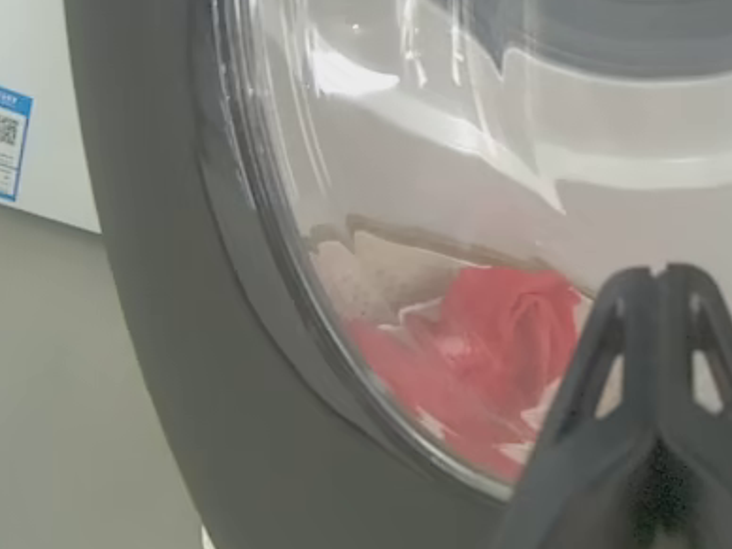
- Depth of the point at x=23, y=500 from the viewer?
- Roughly 687 millimetres
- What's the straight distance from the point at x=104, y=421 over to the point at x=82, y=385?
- Roughly 31 millimetres
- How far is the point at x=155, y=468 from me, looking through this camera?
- Roughly 715 millimetres
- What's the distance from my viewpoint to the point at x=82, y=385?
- Roughly 738 millimetres
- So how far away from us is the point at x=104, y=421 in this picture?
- Roughly 728 millimetres
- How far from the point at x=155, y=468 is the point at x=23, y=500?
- Roughly 77 millimetres
